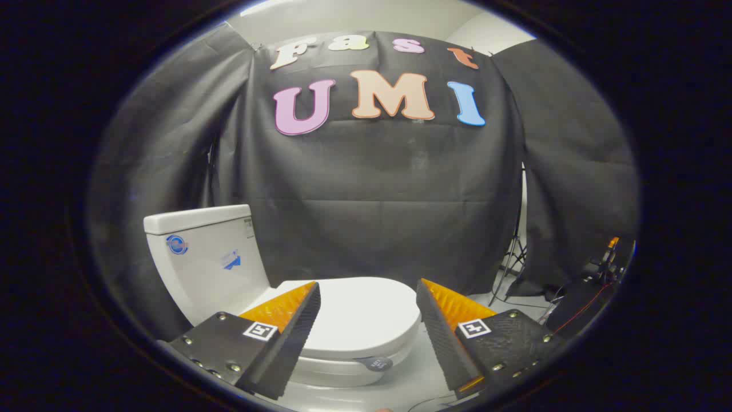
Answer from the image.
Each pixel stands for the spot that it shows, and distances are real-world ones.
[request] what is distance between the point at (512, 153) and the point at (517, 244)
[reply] 65.9cm
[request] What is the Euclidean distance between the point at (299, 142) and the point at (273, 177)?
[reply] 21.7cm
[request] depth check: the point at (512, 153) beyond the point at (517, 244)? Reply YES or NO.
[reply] NO
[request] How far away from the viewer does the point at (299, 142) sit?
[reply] 72.8cm
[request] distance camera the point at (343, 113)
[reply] 70.1cm
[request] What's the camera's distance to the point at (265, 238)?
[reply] 78.1cm
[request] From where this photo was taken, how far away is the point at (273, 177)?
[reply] 74.7cm
